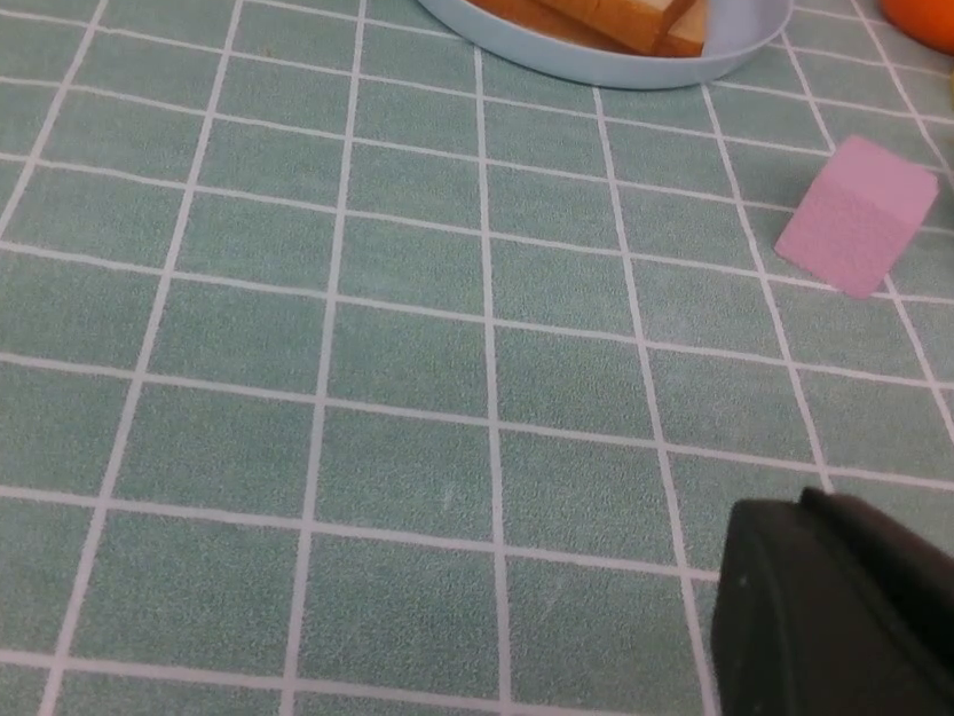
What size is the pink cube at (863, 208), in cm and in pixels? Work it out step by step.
Real size: about 4.7 cm
Endpoints: (821, 279), (895, 156)
Size in pixels = sqrt((895 - 821)^2 + (279 - 156)^2) = 144 px
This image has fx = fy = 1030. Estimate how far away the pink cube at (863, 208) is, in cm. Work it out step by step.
Depth = focal length * real size / size in pixels = 1030 * 4.7 / 144 = 33.6 cm
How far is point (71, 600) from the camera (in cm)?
22.2
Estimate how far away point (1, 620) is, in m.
0.216
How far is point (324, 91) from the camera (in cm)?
38.1
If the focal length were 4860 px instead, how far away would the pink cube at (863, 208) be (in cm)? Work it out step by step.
Depth = focal length * real size / size in pixels = 4860 * 4.7 / 144 = 158.6 cm
